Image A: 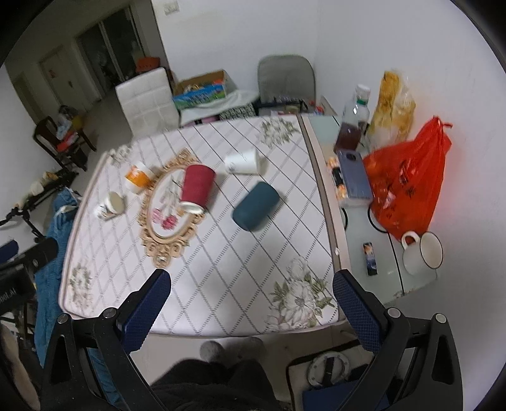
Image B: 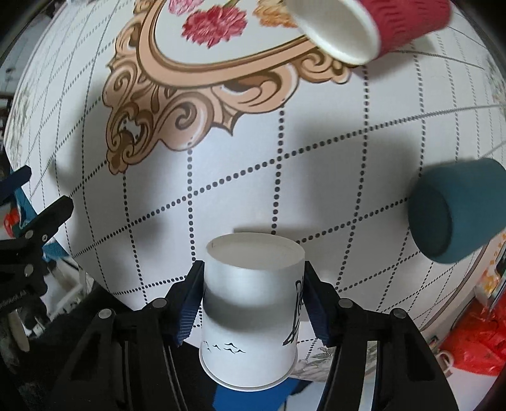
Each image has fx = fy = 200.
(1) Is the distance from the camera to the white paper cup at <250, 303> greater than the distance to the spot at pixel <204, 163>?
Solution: no
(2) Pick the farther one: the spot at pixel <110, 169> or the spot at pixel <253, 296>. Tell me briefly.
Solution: Looks like the spot at pixel <110, 169>.
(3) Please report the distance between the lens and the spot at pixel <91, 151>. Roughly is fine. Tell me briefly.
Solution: It's 11 centimetres away.
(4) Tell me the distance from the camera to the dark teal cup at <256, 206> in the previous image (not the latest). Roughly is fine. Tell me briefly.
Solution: It's 43 centimetres away.
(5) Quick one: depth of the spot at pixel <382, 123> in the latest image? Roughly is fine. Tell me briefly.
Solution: The depth is 9 centimetres.
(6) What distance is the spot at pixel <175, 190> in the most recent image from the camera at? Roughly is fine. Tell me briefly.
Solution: 12 centimetres, roughly.
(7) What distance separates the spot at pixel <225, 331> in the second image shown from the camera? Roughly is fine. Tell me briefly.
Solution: Close to 8 centimetres.
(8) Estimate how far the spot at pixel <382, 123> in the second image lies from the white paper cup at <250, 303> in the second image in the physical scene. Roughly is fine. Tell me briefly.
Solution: About 13 centimetres, straight-line.
